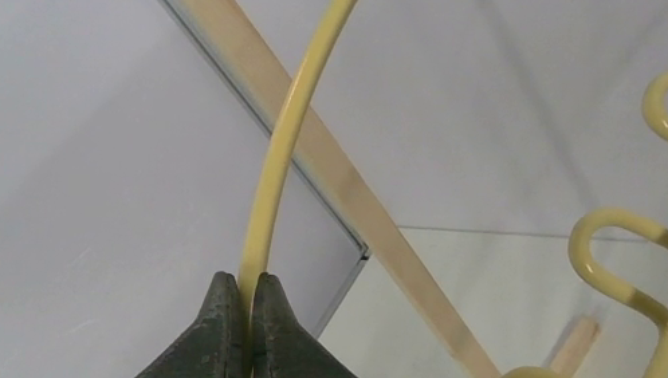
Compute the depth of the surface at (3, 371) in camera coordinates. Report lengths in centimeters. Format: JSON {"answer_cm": 62.3}
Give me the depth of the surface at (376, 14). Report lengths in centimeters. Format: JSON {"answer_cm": 63.1}
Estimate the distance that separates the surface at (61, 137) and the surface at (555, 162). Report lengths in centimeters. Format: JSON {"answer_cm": 57.1}
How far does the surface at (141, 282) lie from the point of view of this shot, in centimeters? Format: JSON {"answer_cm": 74.2}
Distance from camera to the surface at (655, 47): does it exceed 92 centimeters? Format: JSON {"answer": false}
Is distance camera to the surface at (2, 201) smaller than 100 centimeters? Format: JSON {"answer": true}
